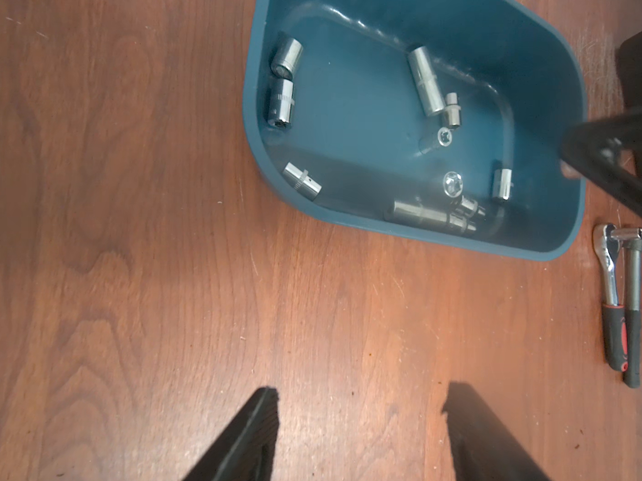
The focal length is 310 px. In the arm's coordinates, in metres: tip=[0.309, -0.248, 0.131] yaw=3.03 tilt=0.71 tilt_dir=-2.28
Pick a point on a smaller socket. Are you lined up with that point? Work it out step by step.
Smaller socket: at (437, 139)
Going straight down, the gripper lands at: (288, 315)
Error right in the picture ≈ 0.105 m
Error up in the picture ≈ 0.118 m
Picture right, in the arm's axes = (cos(yaw), sin(yaw)) = (cos(3.03), sin(3.03)) = (-0.994, 0.111)
Picture up, in the arm's axes = (-sin(yaw), cos(yaw)) = (-0.111, -0.994)
Move = error right · picture right + error up · picture up = 0.105 · (-0.994, 0.111) + 0.118 · (-0.111, -0.994) = (-0.117, -0.106) m
New position = tip + move = (0.309, -0.248) + (-0.117, -0.106) = (0.192, -0.354) m
Length of the move = √((-0.117)² + (-0.106)²) = 0.158 m
Lined up (within 0.02 m)? 0.158 ≥ 0.02, so no
